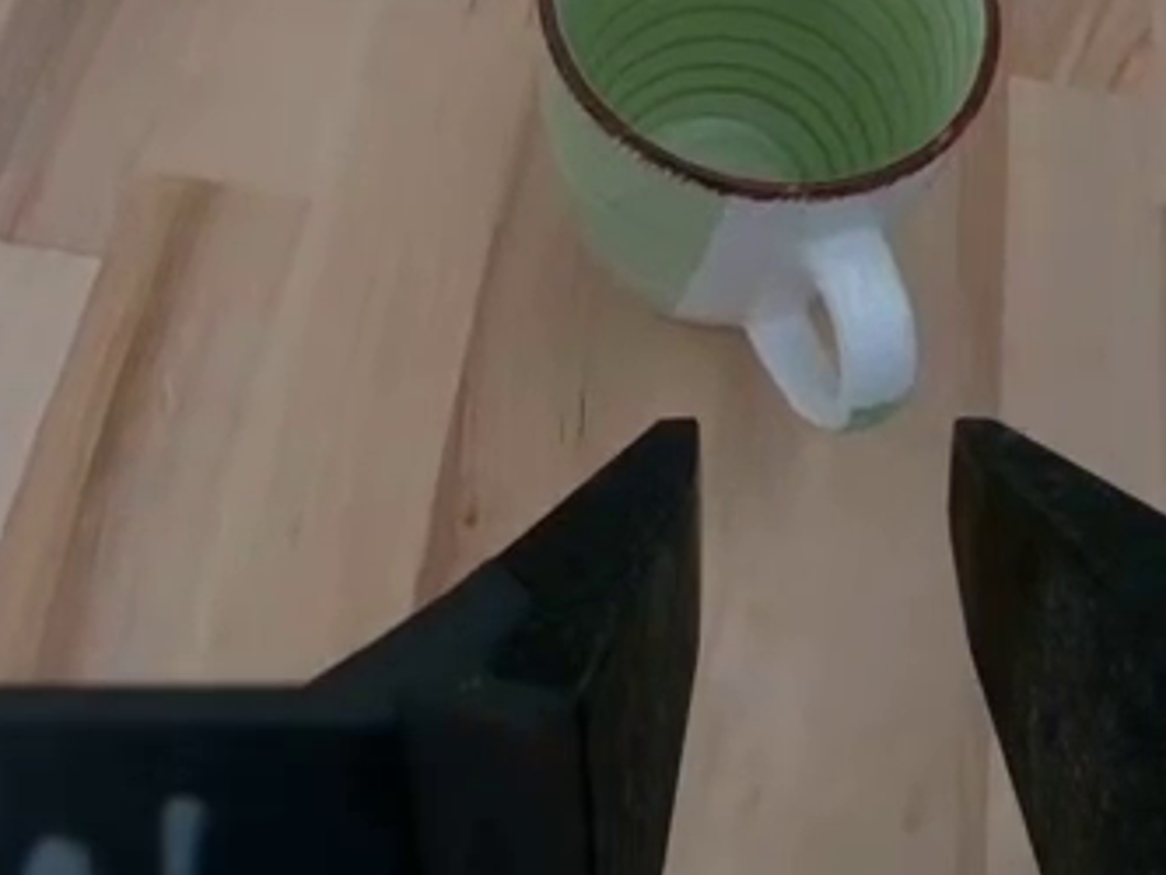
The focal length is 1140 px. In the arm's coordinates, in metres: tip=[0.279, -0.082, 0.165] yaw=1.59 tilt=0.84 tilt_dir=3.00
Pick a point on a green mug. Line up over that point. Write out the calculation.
Green mug: pixel (761, 29)
Where the gripper would land: (662, 709)
Offset right in the image ≈ 0.013 m
Offset up in the image ≈ 0.143 m
Image right, in the arm's axes = (cos(yaw), sin(yaw)) = (cos(1.59), sin(1.59)) = (-0.019, 1.000)
Image up, in the arm's axes = (-sin(yaw), cos(yaw)) = (-1.000, -0.019)
Move = offset right * image right + offset up * image up = 0.013 * (-0.019, 1.000) + 0.143 * (-1.000, -0.019) = (-0.143, 0.010) m
Goal = tip + move = (0.279, -0.082) + (-0.143, 0.010) = (0.136, -0.072) m
Distance to move = sqrt((-0.143)^2 + 0.010^2) = 0.143 m
Lined up to begin with (within 0.02 m)? 0.143 >= 0.02, so no
